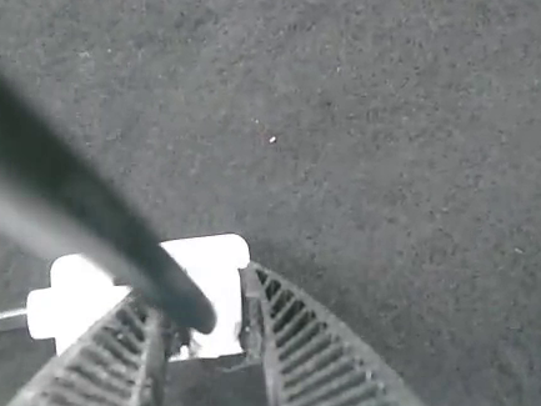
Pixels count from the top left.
camera to the spot at (199, 123) distance pls
Measure in cm. Roughly is fine.
=> Looking through the camera, the spot at (199, 123) is about 16 cm away.
Report the depth value at the spot at (181, 234). Measure in cm. Roughly is fine.
=> The depth of the spot at (181, 234) is 16 cm.
checking depth order, the spot at (286, 380) or the spot at (497, 111) nearer the camera?
=> When the spot at (286, 380) and the spot at (497, 111) are compared by distance to the camera, the closer is the spot at (286, 380).
